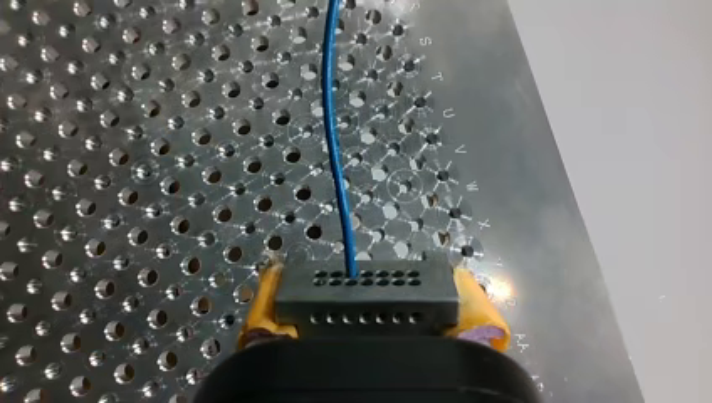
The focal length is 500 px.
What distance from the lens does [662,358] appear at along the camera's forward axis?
25.3 cm

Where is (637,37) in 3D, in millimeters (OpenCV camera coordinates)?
(152, -97, 276)

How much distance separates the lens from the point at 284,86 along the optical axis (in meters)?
0.255

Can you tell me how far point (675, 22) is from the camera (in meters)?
0.279

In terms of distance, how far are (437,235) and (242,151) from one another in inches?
4.13

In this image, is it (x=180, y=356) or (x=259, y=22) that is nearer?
(x=180, y=356)

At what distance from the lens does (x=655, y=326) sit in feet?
0.835

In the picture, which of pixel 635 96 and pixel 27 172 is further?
pixel 635 96

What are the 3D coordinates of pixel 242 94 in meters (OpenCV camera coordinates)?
(-0.058, -0.061, 0.254)

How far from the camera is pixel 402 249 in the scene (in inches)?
9.83

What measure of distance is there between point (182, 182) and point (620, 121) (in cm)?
22.7

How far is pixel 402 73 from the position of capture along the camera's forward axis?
26.1 centimetres

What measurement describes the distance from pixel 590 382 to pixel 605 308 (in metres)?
0.037

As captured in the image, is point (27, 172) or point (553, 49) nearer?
point (27, 172)

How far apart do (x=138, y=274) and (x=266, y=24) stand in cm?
13.9

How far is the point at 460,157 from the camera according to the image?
0.843ft

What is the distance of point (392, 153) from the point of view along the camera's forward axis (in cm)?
25.5
